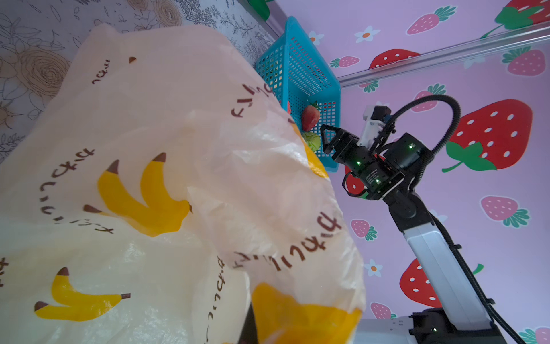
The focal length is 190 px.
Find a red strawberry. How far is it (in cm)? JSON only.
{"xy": [489, 140], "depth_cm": 55.1}
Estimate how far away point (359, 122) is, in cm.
75.6
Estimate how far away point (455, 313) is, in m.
0.331
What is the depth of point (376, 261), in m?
0.720
